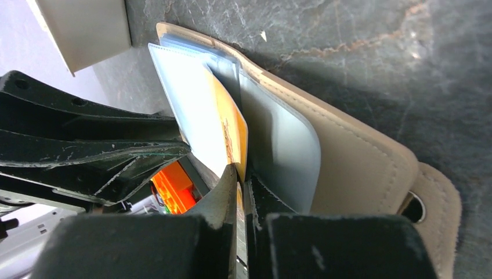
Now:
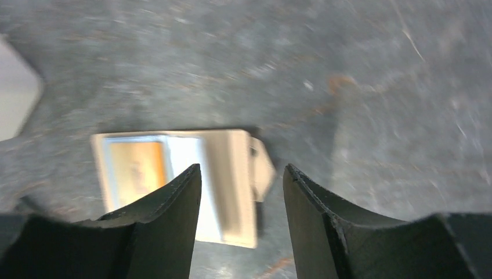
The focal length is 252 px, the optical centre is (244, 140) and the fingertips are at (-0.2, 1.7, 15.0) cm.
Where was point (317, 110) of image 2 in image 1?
out of view
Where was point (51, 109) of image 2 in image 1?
[134, 5]
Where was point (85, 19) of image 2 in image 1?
out of view
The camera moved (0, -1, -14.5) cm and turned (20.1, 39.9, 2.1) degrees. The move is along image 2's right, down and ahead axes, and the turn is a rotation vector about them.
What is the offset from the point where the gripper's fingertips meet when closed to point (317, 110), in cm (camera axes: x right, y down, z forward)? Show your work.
In image 1: out of view, so can't triangulate
Depth by eye: about 19.5 cm
Right of the camera = (x - centre x) * depth / focal length = (317 - 244) * 19.5 / 252 = 5.6 cm
Down from the camera = (y - centre y) * depth / focal length = (110 - 140) * 19.5 / 252 = -2.3 cm
Offset = (right, down, depth) - fingertips = (5.6, -2.3, 19.5) - (-0.2, 1.7, 15.0) = (5.8, -4.0, 4.5) cm
Would closing now pinch that exact spot? no
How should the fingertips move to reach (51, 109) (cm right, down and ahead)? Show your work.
In image 1: (134, 5)
Lens distortion: small
With the camera's turn undone = (134, 5) rotated by (-20.1, -39.9, -2.1) degrees = (-194, 51)
Disparity in x = -194 - 51 = -245 px
Pixels from centre = -194 - 244 = -438 px
Depth = (focal length * move right - pixels from centre * move ahead) / disparity = (252 * 0 - (-438) * (-14.5)) / (-245) = (0 - 6351) / (-245) = -6351 / (-245) = 25.9 cm
Right of the camera: about -20.1 cm
Down from the camera: about -3.2 cm
Offset = (right, down, depth) - fingertips = (-20.1, -3.2, 25.9) - (-0.2, 1.7, 15.0) = (-19.9, -4.9, 10.9) cm
Would closing now pinch that exact spot? no
